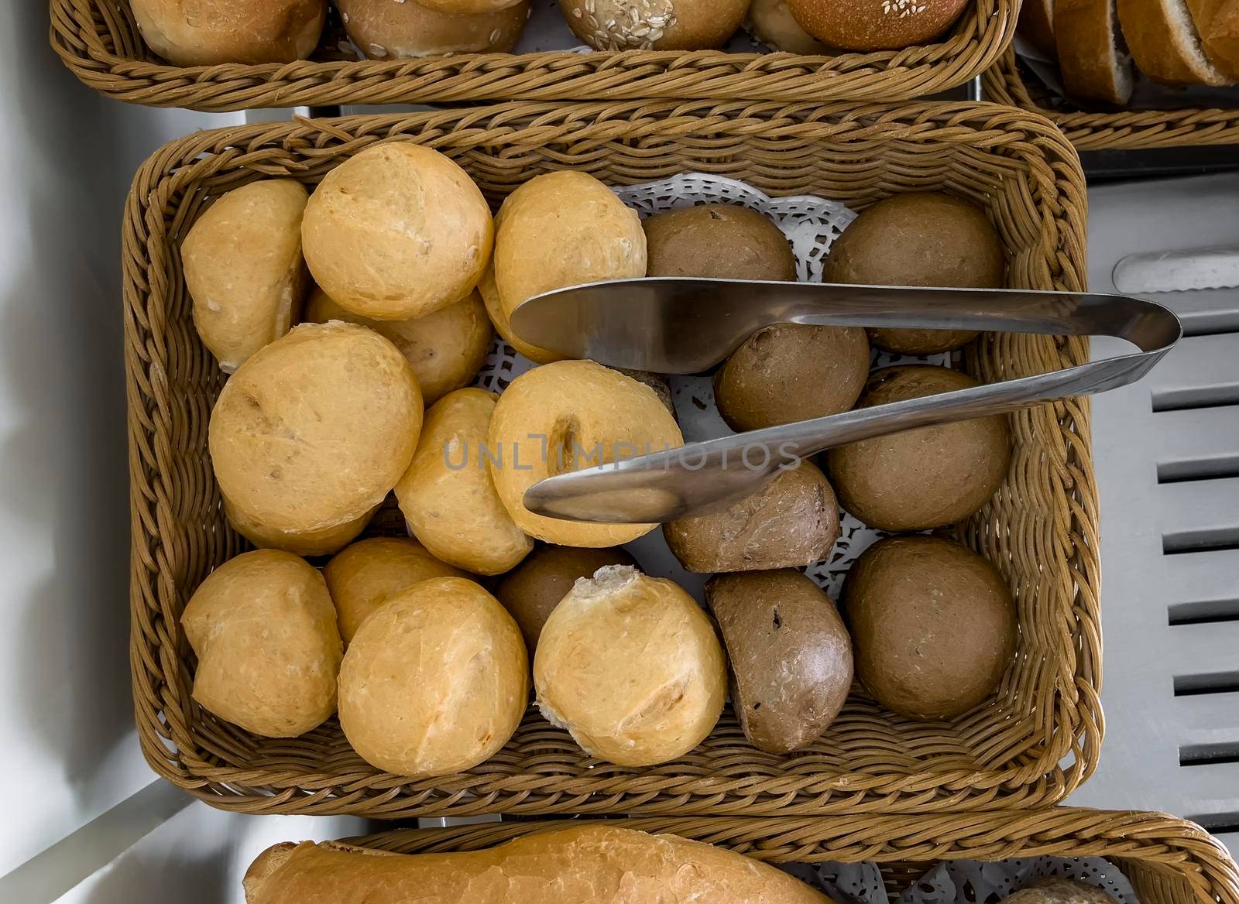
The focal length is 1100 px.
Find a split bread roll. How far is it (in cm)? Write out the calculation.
Location: (314, 436)
Opposite edges: (254, 542), (373, 332)
Apparent size = √((373 - 254)² + (542 - 332)²) = 241 px
Real size ≈ 9.0 cm
Depth = focal length × real size / apparent size = 1100 × 9.0 / 241 = 41.1 cm
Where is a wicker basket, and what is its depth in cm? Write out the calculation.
Location: (548, 755)
Opposite edges: (132, 458), (1090, 481)
Apparent size = √((1090 - 132)² + (481 - 458)²) = 958 px
Real size ≈ 38.2 cm
Depth = focal length × real size / apparent size = 1100 × 38.2 / 958 = 43.9 cm
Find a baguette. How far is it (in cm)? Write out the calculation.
Location: (526, 874)
Opposite edges: (245, 879), (829, 899)
Apparent size = √((829 - 245)² + (899 - 879)²) = 584 px
Real size ≈ 21.3 cm
Depth = focal length × real size / apparent size = 1100 × 21.3 / 584 = 40.1 cm
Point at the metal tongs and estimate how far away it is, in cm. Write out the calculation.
Location: (755, 307)
Opposite edges: (526, 491), (1181, 327)
Apparent size = √((1181 - 526)² + (491 - 327)²) = 675 px
Real size ≈ 25.5 cm
Depth = focal length × real size / apparent size = 1100 × 25.5 / 675 = 41.6 cm
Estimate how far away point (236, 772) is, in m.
0.426
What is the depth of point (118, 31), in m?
0.454
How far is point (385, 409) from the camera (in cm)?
40.8
